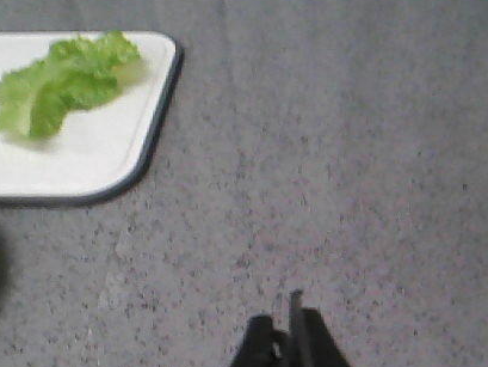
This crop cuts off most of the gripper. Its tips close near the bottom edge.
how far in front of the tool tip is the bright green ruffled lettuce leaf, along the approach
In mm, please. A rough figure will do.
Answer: approx. 396 millimeters
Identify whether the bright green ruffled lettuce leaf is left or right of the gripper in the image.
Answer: left
